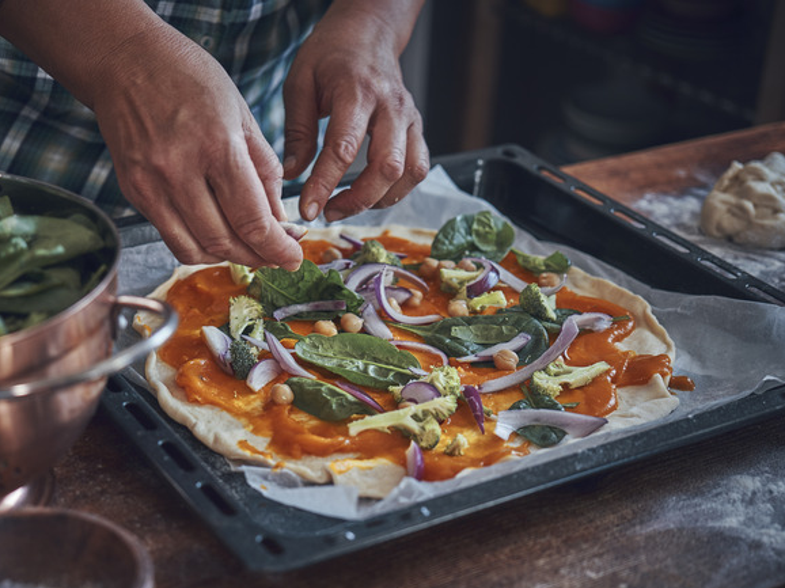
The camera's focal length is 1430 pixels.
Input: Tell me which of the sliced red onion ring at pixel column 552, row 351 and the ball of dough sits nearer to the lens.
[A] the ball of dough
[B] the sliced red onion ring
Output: B
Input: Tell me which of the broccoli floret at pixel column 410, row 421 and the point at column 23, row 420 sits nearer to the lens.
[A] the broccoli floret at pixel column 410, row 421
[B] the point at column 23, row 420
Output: B
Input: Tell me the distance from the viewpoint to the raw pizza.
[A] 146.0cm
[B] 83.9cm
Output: B
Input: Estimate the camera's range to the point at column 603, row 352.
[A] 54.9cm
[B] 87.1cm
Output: B
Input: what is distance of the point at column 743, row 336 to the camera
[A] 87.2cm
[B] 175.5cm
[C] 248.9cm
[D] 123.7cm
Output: A
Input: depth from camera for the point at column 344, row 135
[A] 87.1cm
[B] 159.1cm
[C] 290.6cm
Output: A
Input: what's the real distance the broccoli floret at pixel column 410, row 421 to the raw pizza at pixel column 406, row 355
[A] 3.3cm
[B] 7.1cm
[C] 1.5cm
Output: B
